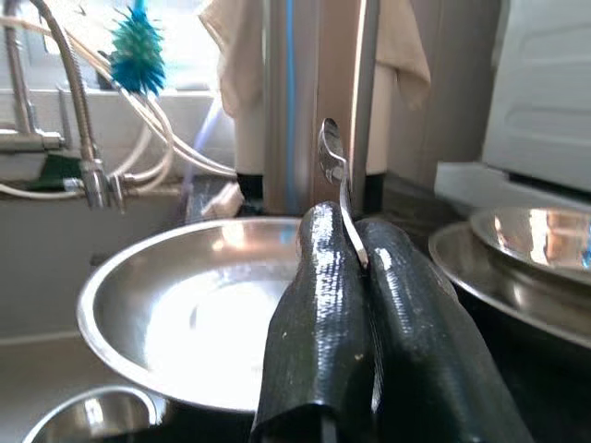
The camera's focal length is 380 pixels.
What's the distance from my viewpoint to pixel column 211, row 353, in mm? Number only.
196
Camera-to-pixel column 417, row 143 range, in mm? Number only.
669
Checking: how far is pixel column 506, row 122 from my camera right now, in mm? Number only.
482
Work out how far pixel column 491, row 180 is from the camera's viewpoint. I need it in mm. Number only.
505
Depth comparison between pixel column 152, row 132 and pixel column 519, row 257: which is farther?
pixel column 152, row 132
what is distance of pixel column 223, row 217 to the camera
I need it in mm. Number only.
374
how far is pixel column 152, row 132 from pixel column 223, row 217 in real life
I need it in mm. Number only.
232
